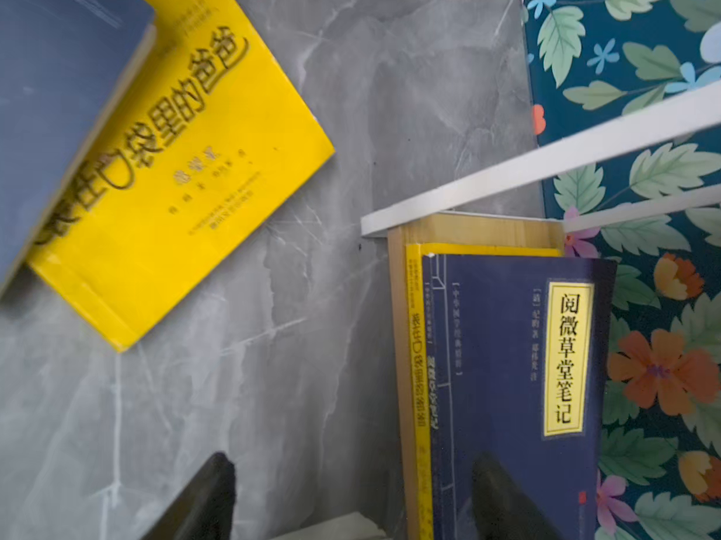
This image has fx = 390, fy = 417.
Please estimate the fingertips' distance from the labelled navy volume at 513,371. I need it in centimetres.
Answer:
16.6
Distance, please: fingertips to the yellow volume at 417,362. I need it in centimetres.
Answer:
13.7
